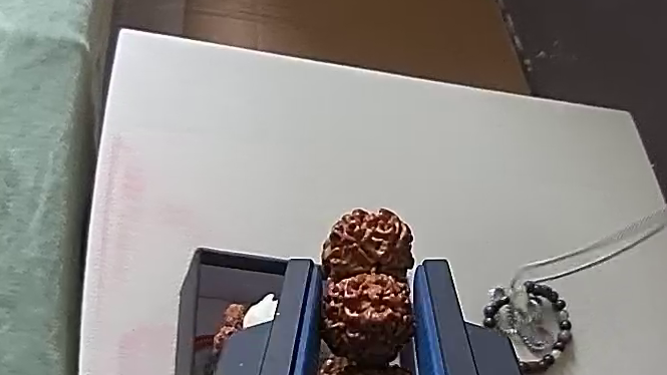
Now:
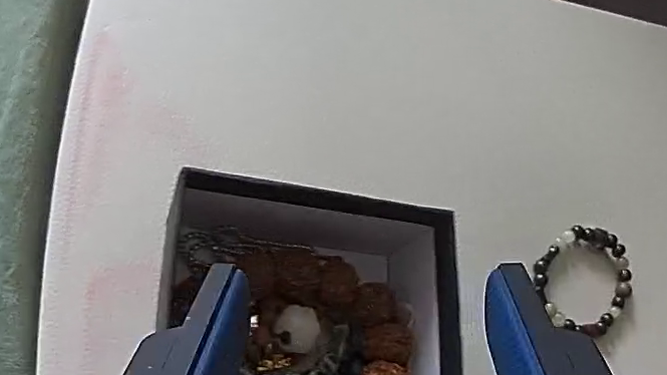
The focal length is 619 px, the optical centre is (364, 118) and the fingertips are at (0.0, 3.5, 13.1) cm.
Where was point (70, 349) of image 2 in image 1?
out of view
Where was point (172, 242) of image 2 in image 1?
[190, 307]
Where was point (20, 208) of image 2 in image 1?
[57, 282]
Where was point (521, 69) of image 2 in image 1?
[471, 158]
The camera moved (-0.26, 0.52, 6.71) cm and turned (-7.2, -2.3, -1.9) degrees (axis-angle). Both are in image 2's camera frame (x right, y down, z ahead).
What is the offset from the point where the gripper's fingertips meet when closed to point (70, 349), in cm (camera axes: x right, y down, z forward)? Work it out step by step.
Same point in image 1: out of view, so can't triangulate
Estimated depth ≈ 20.7 cm
Right of the camera ≈ -11.3 cm
Down from the camera ≈ 8.9 cm
Offset = (right, down, depth) − fingertips = (-11.3, 8.9, 20.7) − (0.0, 3.5, 13.1) = (-11.3, 5.4, 7.6) cm
If I closed now, would that point be between the fingertips? no
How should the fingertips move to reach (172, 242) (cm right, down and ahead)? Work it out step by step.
Same point in image 1: (190, 307)
Lens distortion: large, but it has little effect on this depth
With the camera's turn undone = (190, 307) rotated by (7.2, 2.3, 1.9) degrees = (216, 218)
Parallax in x = 216 − 172 = 44 px
Pixels from centre = 216 − 364 = -148 px
Depth = (focal length × move right − pixels from centre × move ahead) ÷ parallax = (619 × (-0.26) − (-148) × 6.71) ÷ 44 = (-160.94 − (-993.08)) ÷ 44 = 832.14 ÷ 44 = 18.9 cm
Right of the camera ≈ -6.2 cm
Down from the camera ≈ 4.0 cm
Offset = (right, down, depth) − fingertips = (-6.2, 4.0, 18.9) − (0.0, 3.5, 13.1) = (-6.2, 0.5, 5.8) cm
If I closed now, would that point be between the fingertips? no
